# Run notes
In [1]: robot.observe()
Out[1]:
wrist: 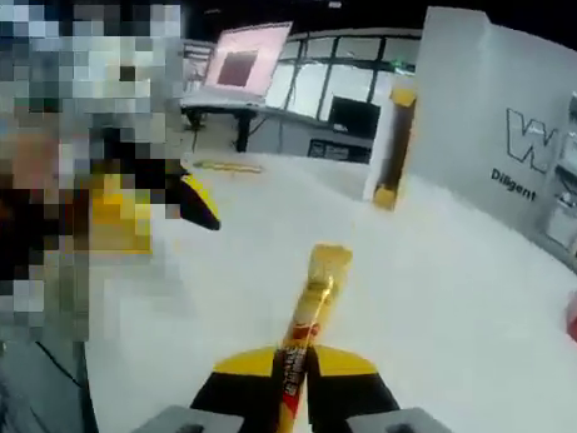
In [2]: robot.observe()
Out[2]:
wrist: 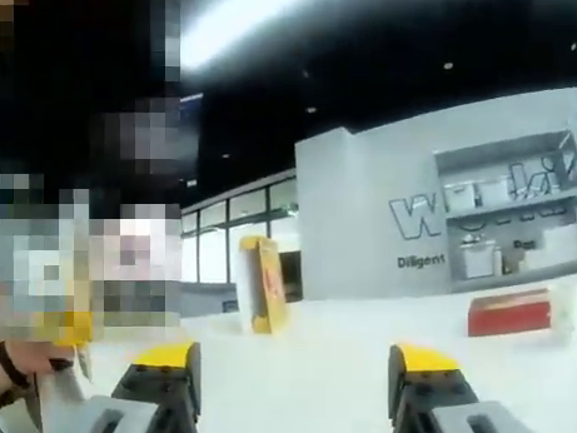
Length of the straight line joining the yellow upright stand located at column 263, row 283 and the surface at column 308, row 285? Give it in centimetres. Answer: 260.8
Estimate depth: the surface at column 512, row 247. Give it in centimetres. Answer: 201.9
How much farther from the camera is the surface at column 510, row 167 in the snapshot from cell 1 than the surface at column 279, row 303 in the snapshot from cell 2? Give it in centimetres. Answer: 103.5
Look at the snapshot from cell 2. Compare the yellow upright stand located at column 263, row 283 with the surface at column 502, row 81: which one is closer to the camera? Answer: yellow upright stand located at column 263, row 283
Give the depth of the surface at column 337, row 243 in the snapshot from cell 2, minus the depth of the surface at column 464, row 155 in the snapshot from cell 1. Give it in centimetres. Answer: 90.5
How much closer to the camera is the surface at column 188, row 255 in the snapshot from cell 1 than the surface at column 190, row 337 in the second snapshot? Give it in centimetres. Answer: 29.0
